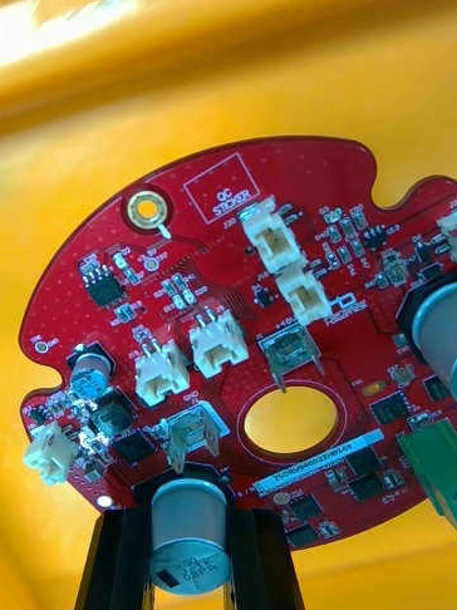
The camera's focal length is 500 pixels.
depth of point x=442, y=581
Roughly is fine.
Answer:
0.26 metres
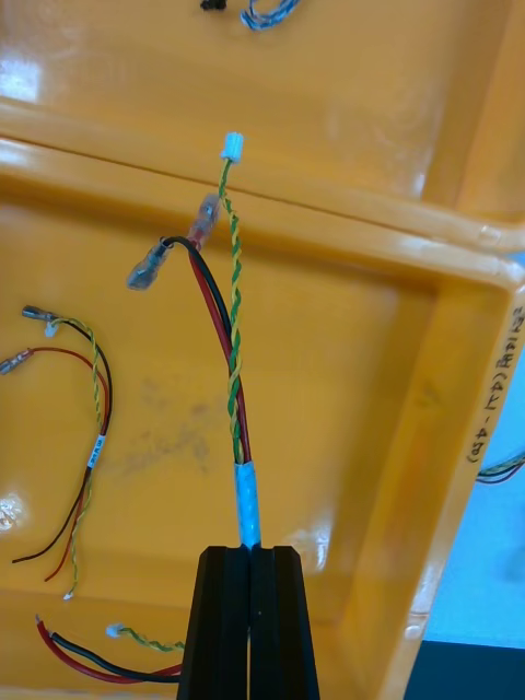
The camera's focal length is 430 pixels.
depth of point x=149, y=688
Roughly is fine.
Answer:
0.26 metres
